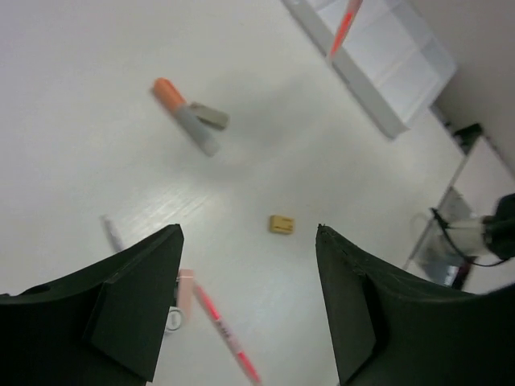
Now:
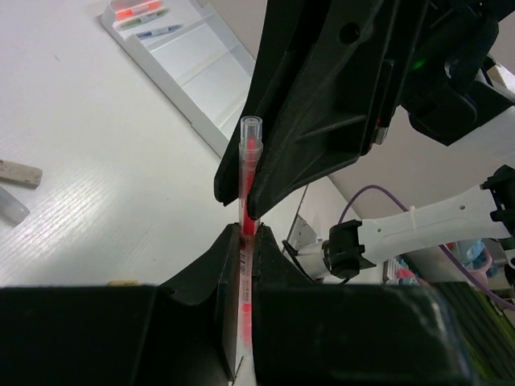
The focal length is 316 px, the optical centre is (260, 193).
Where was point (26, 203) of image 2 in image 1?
[217, 140]
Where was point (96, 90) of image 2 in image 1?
[268, 50]
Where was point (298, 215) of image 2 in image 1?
[452, 187]
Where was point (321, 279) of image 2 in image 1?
[475, 257]
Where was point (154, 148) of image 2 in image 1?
[313, 104]
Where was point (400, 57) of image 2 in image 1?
moved
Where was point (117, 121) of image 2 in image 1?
[283, 78]
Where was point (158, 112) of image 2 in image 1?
[319, 71]
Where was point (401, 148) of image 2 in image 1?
out of view
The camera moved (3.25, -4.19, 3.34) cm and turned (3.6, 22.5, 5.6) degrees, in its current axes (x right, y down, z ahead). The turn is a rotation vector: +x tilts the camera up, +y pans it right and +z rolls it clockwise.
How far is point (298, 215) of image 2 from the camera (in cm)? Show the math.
Match in image 1: (452, 187)
Lens distortion: small
With the camera's turn undone = (452, 187) rotated by (-3.6, -22.5, -5.6) degrees = (309, 196)
Shift in y = 196 − 215 = -19 px
Pixels from centre = 196 − 193 = 3 px
Depth = (focal length × move down − pixels from centre × move ahead) ÷ shift = (316 × (-4.19) − 3 × 3.34) ÷ (-19) = (-1324.04 − 10.02) ÷ (-19) = -1334.06 ÷ (-19) = 70.2 cm
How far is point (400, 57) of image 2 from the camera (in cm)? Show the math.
Match in image 1: it moved, so can't triangulate
Depth by eye ≈ 15.0 cm
